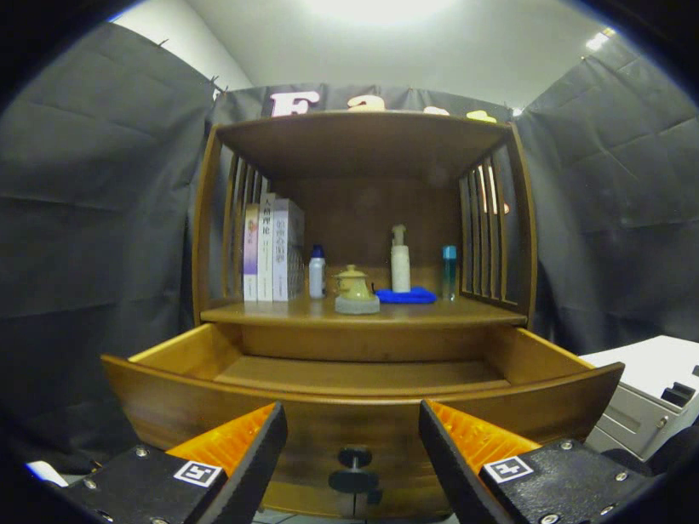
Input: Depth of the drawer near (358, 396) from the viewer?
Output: Maybe 18.0 centimetres.
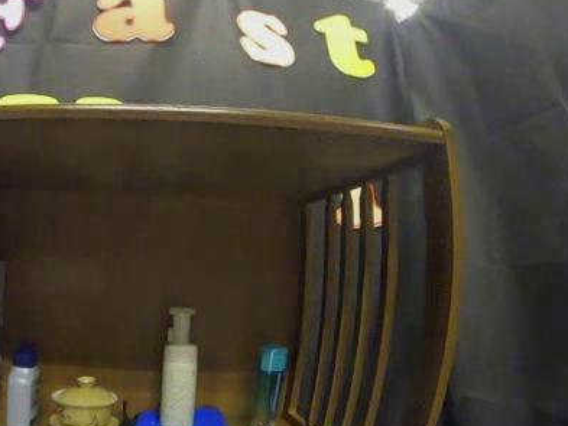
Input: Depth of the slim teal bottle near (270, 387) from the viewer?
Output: Maybe 58.9 centimetres.
